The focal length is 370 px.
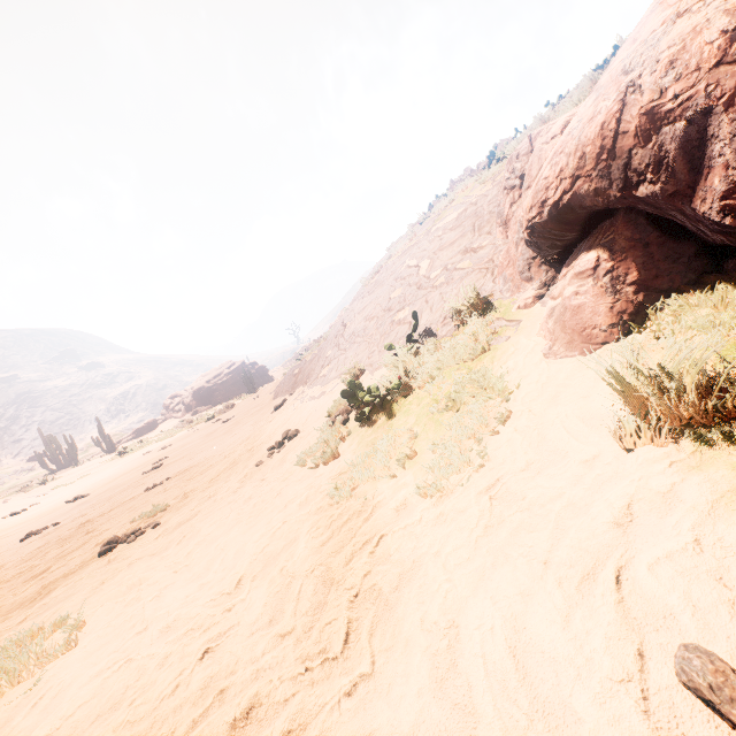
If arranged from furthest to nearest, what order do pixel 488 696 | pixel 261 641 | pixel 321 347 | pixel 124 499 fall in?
pixel 321 347, pixel 124 499, pixel 261 641, pixel 488 696

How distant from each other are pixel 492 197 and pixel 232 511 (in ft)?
24.4

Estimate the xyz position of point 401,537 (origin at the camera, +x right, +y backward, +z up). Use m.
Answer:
(0.22, -2.34, -1.08)

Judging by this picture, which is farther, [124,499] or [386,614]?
[124,499]

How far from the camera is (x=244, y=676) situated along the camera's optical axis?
6.45 ft

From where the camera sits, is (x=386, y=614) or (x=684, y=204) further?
(x=684, y=204)

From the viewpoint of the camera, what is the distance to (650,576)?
135 centimetres

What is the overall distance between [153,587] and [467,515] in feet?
10.5

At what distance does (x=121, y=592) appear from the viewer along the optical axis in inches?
147

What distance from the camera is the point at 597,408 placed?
7.65 feet

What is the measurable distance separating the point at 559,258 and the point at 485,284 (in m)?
1.29

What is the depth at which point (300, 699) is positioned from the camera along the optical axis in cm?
165

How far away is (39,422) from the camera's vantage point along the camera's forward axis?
69250 millimetres

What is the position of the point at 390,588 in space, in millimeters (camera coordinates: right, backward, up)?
(125, -2047, -1225)

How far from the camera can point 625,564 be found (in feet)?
4.83

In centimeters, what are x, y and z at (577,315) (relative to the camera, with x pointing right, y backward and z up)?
(169, -296, 42)

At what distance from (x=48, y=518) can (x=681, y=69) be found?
49.7ft

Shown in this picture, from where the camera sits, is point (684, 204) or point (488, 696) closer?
point (488, 696)

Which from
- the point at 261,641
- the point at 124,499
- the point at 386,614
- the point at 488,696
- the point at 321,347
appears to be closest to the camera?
the point at 488,696

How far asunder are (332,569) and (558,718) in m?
1.53

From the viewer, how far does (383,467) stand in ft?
10.8

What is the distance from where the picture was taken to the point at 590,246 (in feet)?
10.2

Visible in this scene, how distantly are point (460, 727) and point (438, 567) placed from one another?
27.6 inches
